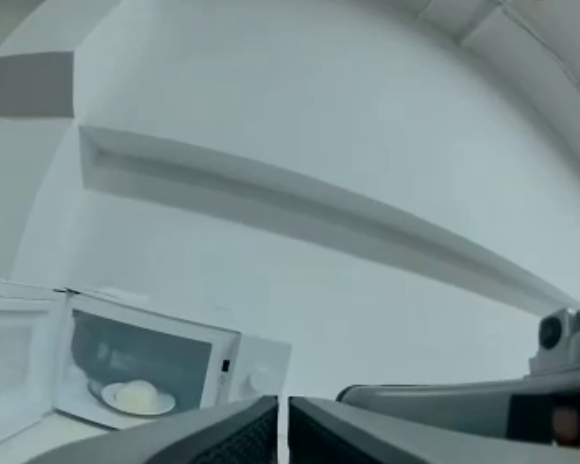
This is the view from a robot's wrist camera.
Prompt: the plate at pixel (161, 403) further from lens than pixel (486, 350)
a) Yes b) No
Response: b) No

